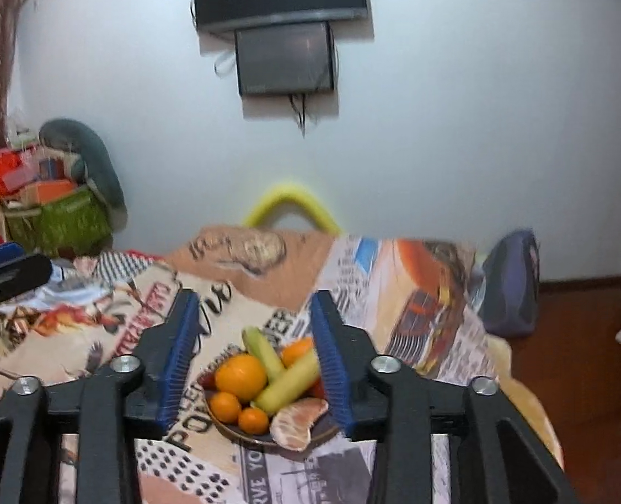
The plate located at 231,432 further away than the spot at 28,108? No.
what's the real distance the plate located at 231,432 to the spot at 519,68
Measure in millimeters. 1621mm.
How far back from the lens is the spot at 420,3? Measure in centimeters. 108.2cm.
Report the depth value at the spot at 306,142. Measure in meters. 1.401m.
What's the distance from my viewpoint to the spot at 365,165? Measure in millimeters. 1413mm.
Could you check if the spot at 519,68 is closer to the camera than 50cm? No.
